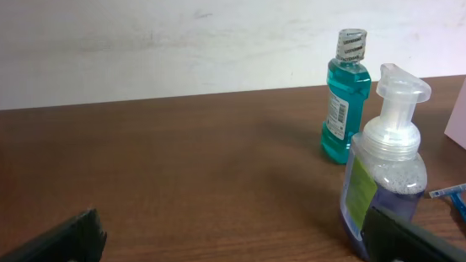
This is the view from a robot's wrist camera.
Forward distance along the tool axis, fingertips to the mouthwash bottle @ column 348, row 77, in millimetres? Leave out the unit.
253
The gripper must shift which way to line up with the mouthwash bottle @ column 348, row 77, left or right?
right
